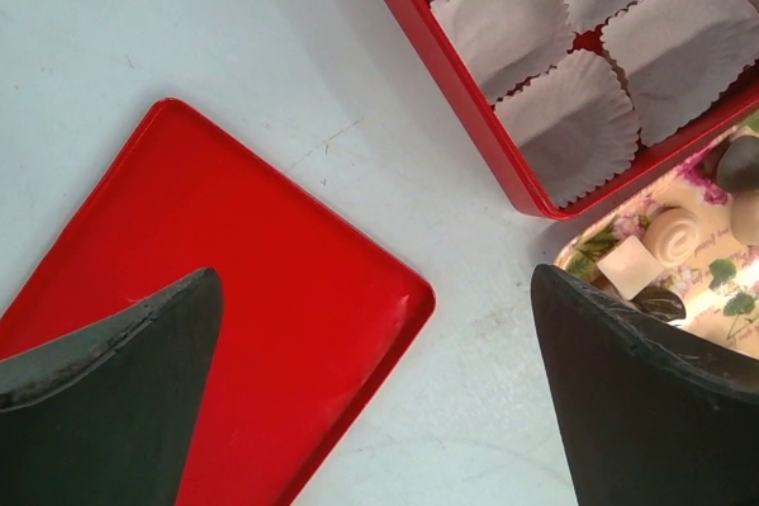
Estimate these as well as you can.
Input: Should a stitched panorama frame go on the right or left edge to reveal more space on the side of the gripper opposite the red lid?
Output: right
Input: Splitting the image down the middle, would the left piece hold less or more of the red lid than the right piece?
Output: more
